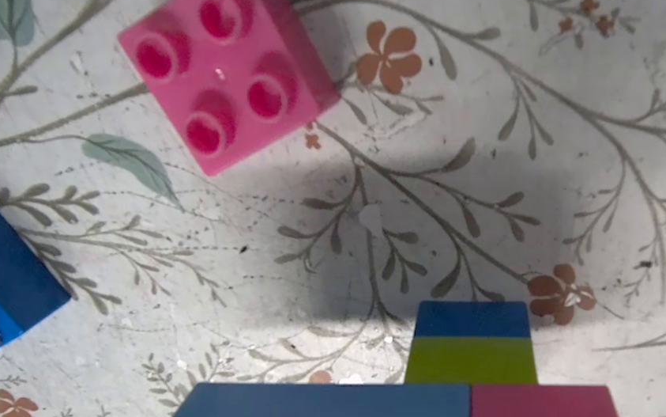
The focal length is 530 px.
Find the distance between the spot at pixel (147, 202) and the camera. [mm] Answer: approximately 166 mm
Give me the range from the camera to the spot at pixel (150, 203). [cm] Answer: approximately 16.6 cm
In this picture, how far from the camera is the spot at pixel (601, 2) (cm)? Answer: approximately 12.0 cm
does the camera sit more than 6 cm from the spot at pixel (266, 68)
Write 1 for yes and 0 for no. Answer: 1
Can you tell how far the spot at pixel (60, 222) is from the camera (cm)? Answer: approximately 17.4 cm
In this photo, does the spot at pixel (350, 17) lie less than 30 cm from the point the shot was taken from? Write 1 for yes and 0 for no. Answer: 1
